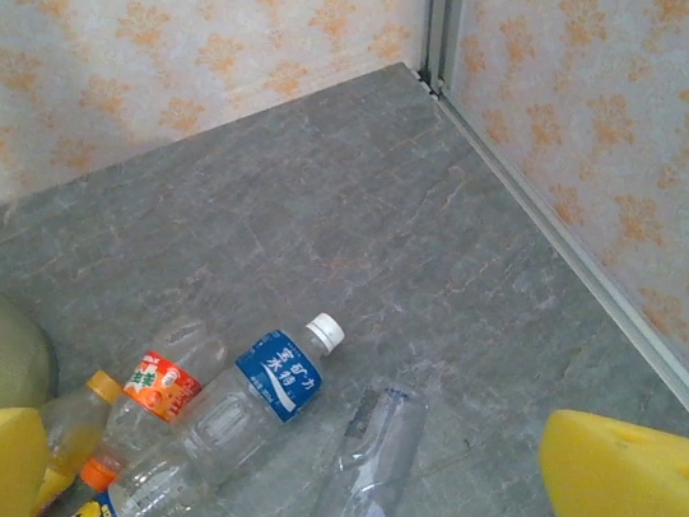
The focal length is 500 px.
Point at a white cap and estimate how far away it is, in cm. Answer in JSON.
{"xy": [325, 326], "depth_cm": 42.7}
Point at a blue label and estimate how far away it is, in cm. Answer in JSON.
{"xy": [277, 367], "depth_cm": 39.7}
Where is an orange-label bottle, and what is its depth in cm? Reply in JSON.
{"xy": [161, 386], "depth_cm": 40.9}
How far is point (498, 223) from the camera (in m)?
0.51
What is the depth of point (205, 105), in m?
0.63
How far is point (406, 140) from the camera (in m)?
0.59
